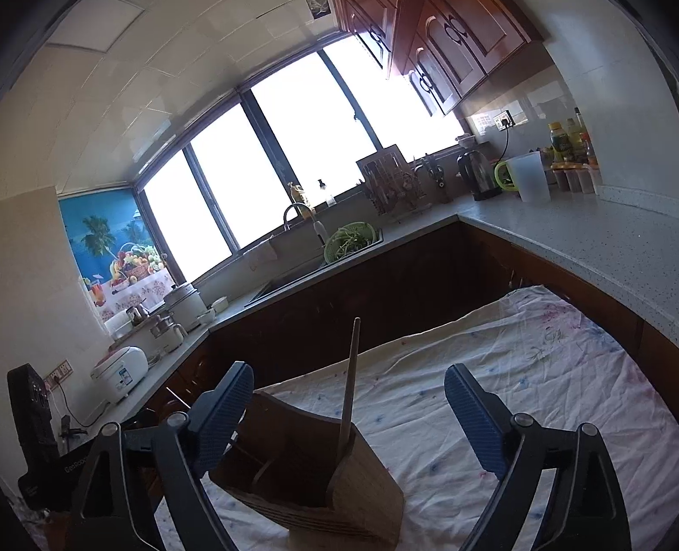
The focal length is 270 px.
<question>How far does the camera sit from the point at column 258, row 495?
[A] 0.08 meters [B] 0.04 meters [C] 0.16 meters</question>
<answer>C</answer>
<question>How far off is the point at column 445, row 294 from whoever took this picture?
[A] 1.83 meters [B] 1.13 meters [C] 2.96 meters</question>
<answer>B</answer>
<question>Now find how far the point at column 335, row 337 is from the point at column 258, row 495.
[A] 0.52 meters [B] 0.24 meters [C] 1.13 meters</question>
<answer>C</answer>
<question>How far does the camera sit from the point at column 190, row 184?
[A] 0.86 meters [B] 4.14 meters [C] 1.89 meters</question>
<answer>C</answer>
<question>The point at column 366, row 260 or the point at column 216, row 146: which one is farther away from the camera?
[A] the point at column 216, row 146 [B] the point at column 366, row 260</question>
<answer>A</answer>
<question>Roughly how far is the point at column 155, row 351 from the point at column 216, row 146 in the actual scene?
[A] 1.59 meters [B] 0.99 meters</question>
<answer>A</answer>
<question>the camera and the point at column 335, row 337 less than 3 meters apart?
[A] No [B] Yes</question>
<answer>B</answer>
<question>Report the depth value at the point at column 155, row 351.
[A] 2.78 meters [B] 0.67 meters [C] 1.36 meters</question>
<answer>C</answer>
